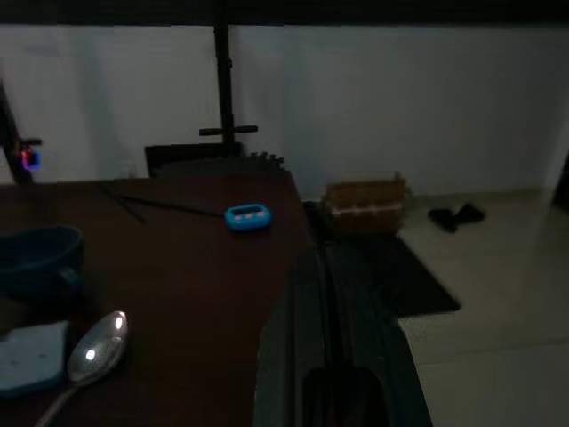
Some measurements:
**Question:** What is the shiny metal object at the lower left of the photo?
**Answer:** It is a spoon.

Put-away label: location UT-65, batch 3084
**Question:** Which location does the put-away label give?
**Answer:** The label gives location UT-65.

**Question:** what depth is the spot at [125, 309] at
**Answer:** 382 millimeters.

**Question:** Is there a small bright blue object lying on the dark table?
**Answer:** Yes, there is a small bright blue object on the table.

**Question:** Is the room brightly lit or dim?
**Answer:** The room is dim.

